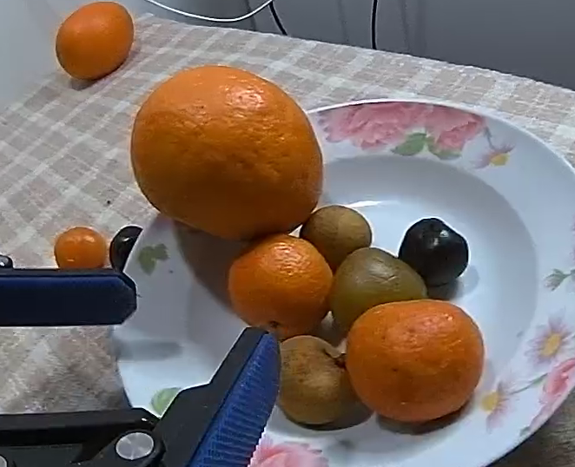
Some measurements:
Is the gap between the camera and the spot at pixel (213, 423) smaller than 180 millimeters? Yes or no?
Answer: Yes
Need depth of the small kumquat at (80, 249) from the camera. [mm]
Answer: 259 millimeters, roughly.
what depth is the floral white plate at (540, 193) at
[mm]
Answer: Looks like 185 millimeters.
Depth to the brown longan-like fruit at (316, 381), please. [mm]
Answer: Looks like 158 millimeters.
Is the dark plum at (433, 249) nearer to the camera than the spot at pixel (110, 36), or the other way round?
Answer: The dark plum at (433, 249) is closest.
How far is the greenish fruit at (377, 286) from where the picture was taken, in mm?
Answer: That's 170 millimeters.
